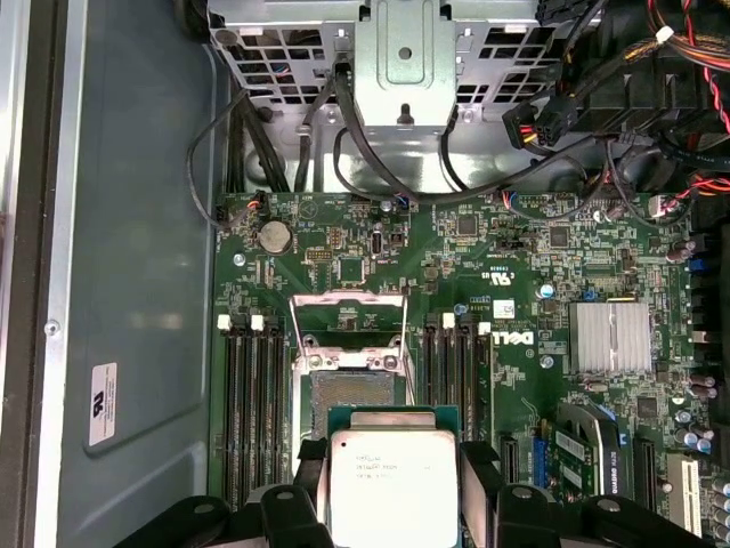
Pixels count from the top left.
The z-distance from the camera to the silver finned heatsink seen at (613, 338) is 272 mm.
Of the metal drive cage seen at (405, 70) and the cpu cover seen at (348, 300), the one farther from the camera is the cpu cover.
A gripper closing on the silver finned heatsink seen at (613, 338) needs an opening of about 46 mm.
